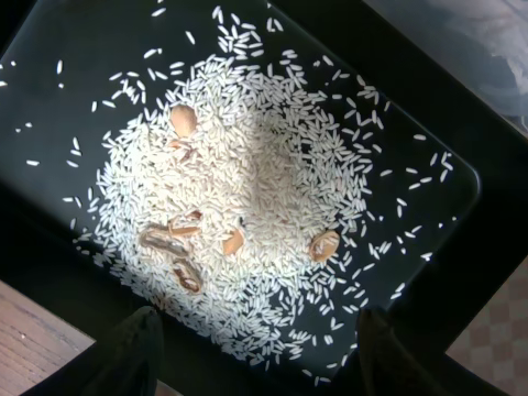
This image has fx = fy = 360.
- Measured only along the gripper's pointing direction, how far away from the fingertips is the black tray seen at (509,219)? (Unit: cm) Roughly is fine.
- about 8 cm
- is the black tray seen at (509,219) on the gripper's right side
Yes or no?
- yes
